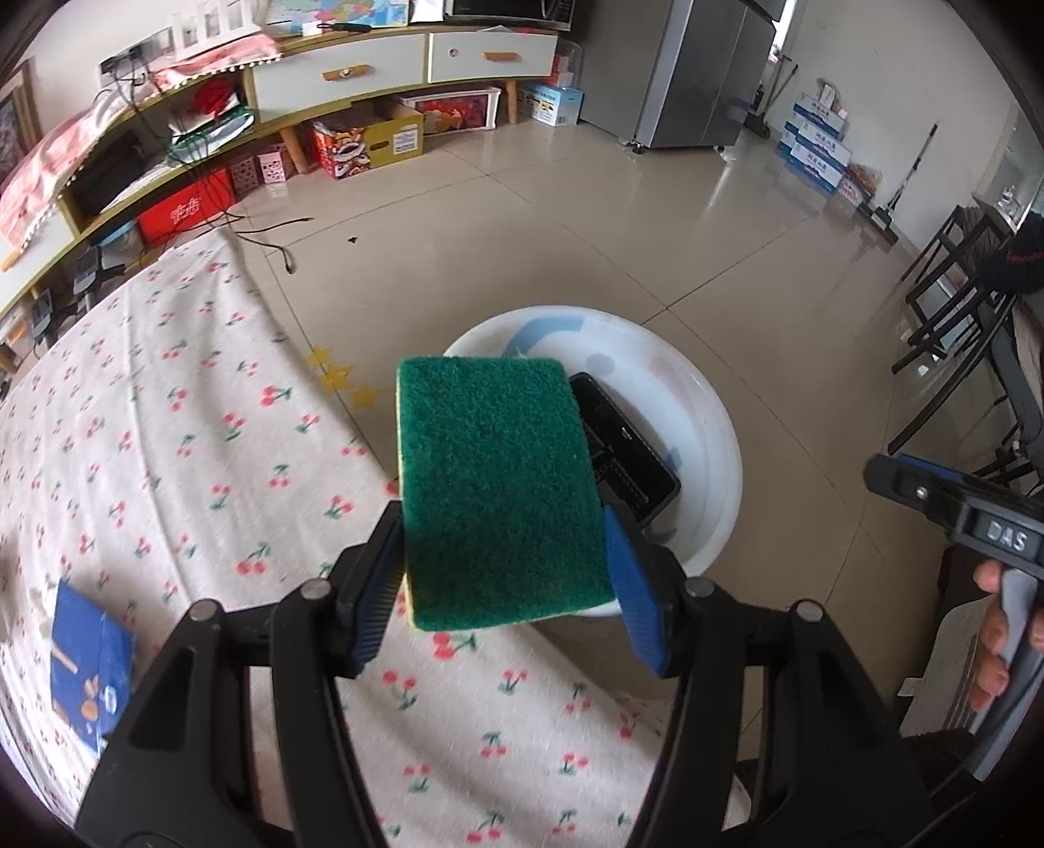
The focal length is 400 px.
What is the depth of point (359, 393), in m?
0.559
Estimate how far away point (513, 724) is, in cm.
12.4
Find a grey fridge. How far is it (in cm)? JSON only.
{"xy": [654, 95], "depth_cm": 96.7}
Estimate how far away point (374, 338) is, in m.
0.613
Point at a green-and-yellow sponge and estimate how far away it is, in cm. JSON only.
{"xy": [502, 513], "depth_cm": 10.8}
